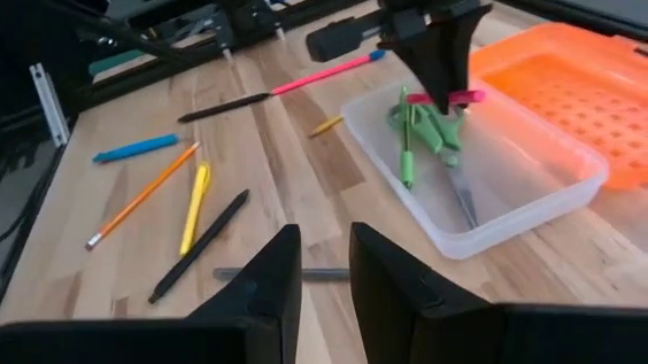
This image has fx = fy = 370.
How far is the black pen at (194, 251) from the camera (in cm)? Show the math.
Real size: about 14.2 cm
Endpoints: (149, 302), (248, 192)
Apparent size = sqrt((248 - 149)^2 + (302 - 192)^2) = 148 px
Depth = focal length * real size / apparent size = 370 * 14.2 / 148 = 35.5 cm
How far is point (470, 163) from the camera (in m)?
0.342
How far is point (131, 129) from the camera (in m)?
0.600
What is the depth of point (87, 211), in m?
0.465
